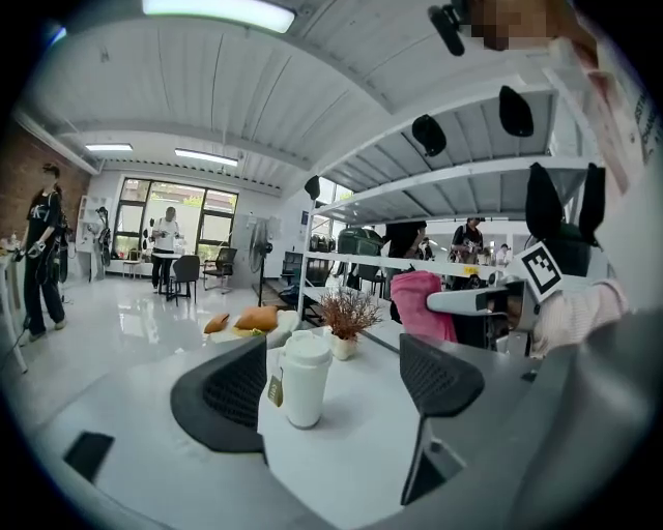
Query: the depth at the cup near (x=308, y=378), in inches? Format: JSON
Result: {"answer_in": 8}
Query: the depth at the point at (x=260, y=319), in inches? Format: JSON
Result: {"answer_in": 52}
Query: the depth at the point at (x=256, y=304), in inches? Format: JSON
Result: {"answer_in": 105}
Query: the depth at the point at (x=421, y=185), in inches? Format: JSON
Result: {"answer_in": 27}
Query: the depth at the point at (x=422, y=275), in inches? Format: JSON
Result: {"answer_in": 8}
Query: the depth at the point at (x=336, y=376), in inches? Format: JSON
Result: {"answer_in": 16}
